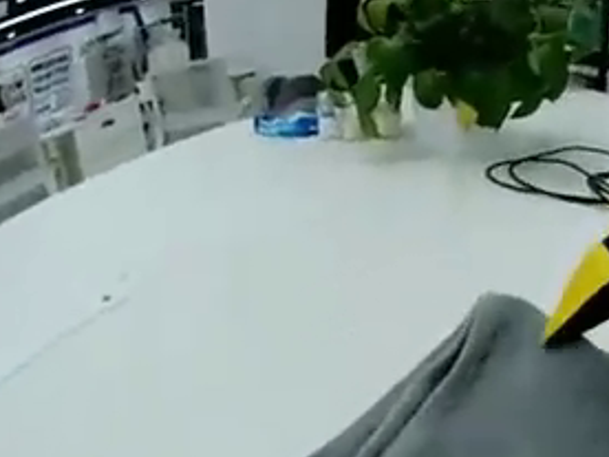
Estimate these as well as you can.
What's the camera depth reading for the white desk seen at [82, 372]? Roughly is fine.
Approx. 0.35 m
what is distance of pixel [250, 341] to the camera
Roughly is fine.
Approx. 0.34 m
how far between pixel [182, 1] and pixel [535, 277]
Roughly is fine.
Approx. 5.72 m
Tell me the distance from the viewpoint to pixel [535, 277]. Roughly is fine.
Approx. 0.36 m
How much depth separates pixel [279, 157] from pixel [182, 1]? Roughly is fine.
Approx. 4.23 m
How far away from the viewer does pixel [402, 104] sit? Roughly is fine.
Approx. 0.72 m
How far from the white desk seen at [82, 372] is pixel [541, 358]? Roughly is fine.
Approx. 0.34 m
From the camera, how far is pixel [49, 330]? Roughly is fine.
Approx. 0.42 m
